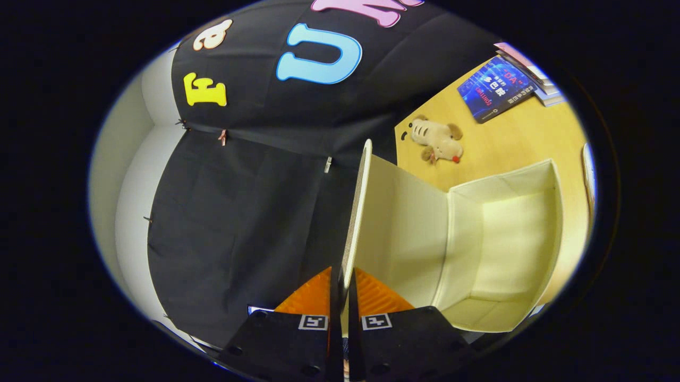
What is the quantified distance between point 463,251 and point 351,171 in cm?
88.4

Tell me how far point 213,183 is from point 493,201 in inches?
45.54

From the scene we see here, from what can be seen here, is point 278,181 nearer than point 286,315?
No

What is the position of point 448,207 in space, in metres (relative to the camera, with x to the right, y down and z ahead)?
(0.167, 0.018, 0.245)

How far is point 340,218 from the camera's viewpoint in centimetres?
93.3

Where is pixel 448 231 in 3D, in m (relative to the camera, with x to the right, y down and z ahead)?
(0.161, 0.059, 0.233)

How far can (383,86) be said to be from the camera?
1.885 feet

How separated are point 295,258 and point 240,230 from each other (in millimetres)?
319

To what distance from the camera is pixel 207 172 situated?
0.77 meters

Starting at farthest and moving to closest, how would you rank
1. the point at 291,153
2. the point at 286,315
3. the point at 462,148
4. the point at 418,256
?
the point at 291,153, the point at 462,148, the point at 418,256, the point at 286,315

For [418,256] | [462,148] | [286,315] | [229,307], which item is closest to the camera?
[286,315]

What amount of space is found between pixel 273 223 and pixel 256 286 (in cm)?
39.0

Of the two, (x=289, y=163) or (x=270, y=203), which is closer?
(x=270, y=203)

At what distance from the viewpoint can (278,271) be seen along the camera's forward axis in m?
0.75

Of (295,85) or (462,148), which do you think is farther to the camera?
(295,85)

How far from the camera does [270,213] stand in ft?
2.72

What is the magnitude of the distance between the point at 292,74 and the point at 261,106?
28.3 centimetres

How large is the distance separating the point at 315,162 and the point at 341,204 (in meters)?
0.33

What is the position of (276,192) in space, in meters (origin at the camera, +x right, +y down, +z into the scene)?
(-0.360, -0.031, 0.875)

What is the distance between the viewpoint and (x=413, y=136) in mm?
581

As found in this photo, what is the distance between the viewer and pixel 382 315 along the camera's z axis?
6.6 cm

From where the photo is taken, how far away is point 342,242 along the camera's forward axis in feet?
2.92

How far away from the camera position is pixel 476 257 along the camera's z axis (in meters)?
0.25
